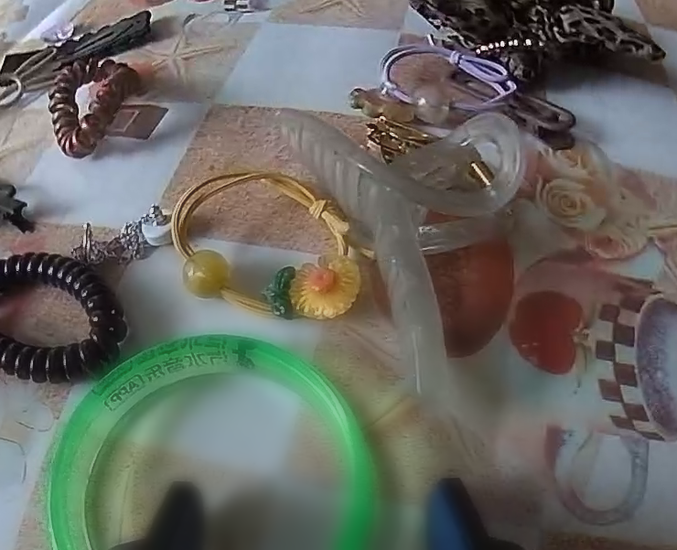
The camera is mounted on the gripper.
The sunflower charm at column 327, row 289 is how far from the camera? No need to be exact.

Approx. 146 millimeters

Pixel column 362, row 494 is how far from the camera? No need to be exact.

Approx. 119 millimeters

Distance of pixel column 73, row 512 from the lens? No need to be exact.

Approx. 119 millimeters

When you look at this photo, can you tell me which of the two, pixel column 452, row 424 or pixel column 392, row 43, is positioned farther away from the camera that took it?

Pixel column 392, row 43

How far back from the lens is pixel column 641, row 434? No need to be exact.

Approx. 129 millimeters

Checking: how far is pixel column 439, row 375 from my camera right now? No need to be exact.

Approx. 117 millimeters

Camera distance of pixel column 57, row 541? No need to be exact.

Approx. 112 millimeters

